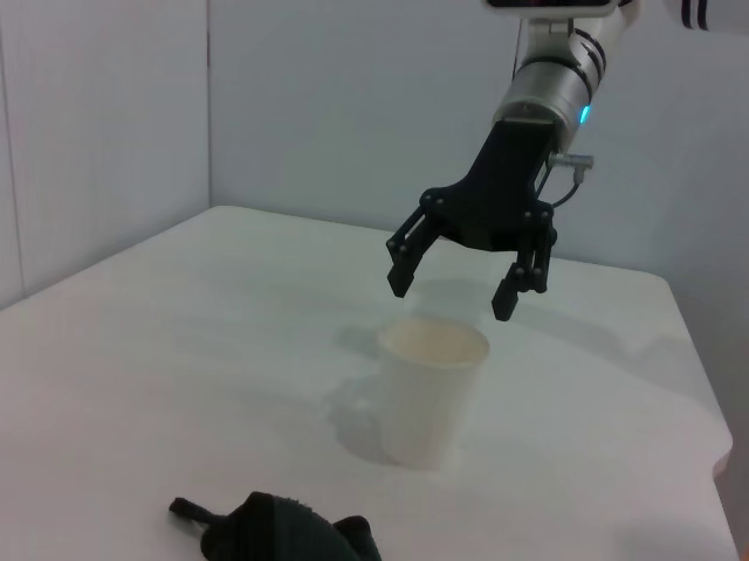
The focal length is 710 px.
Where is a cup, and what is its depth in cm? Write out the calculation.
Position in the image: (430, 392)
Edges: (434, 316), (434, 468)
Apparent size = 468 - 316 = 152 px
Physical size ~ 9.8 cm
Depth = focal length * physical size / apparent size = 710 * 9.8 / 152 = 45.8 cm
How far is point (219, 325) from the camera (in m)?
0.616
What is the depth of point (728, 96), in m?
0.789
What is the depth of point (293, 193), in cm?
93.7
